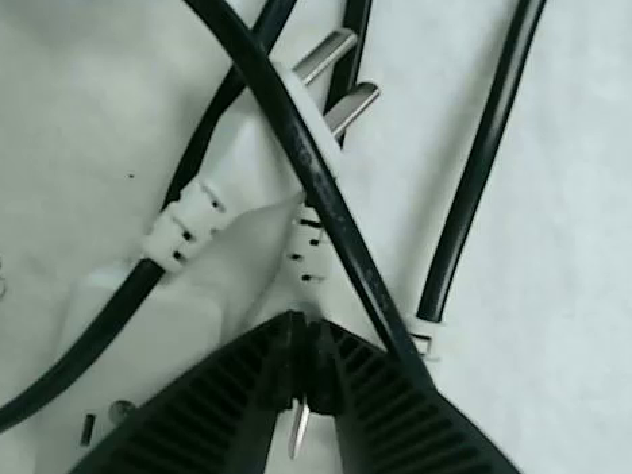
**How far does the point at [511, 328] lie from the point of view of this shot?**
The point at [511, 328] sits about 13.1 cm away.

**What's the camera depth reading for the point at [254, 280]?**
About 12.9 cm.

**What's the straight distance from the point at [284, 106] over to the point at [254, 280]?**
Somewhere around 4.2 cm.

